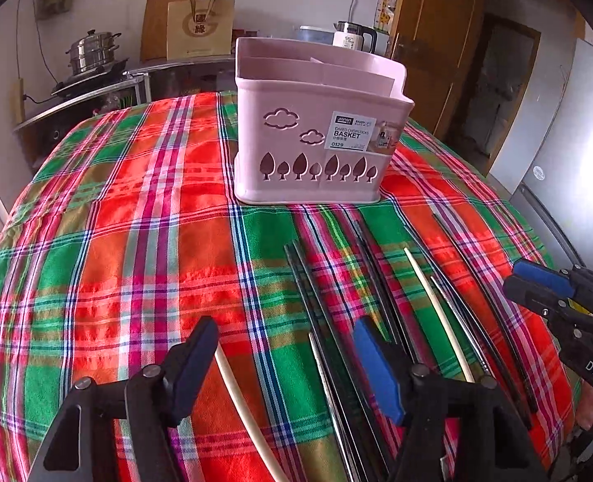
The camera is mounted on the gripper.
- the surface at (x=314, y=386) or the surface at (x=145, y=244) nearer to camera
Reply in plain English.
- The surface at (x=314, y=386) is closer.
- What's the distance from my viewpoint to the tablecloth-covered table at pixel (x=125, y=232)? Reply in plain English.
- Roughly 6.8 inches from the viewpoint.
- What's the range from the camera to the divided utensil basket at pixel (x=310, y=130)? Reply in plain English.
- Roughly 7.2 inches from the viewpoint.
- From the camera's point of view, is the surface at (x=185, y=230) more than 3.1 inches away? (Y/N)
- Y
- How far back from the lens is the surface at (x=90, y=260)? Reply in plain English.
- Around 5.9 inches.
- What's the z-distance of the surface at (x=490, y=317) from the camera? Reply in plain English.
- 6.7 inches.
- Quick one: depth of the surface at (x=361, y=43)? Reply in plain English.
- I'd say 35.4 inches.
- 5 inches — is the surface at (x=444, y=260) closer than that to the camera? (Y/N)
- N
